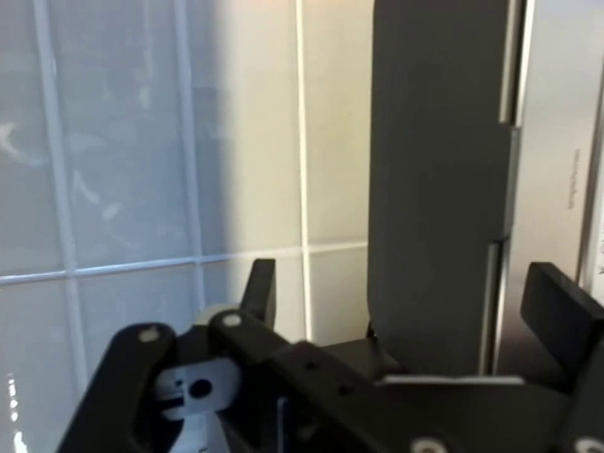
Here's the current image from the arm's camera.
What's the distance from my viewpoint to the tiled wall at column 118, row 188, in centimeters? Write numbers in words.
Answer:
thirty-nine centimetres
Camera-to-surface at column 97, row 247 range, in centimeters? Write numbers in words.
Answer:
thirty-nine centimetres
What's the depth to the surface at column 214, row 181, in centimeters? Write numbers in words.
Answer:
forty-two centimetres
Say whether the surface at column 99, row 369 is located less than 20 centimetres from the camera that shot this. Yes or no?
Answer:
yes
I'm checking: the surface at column 534, row 252 further than 10 centimetres from the camera? Yes or no?
Answer:
yes
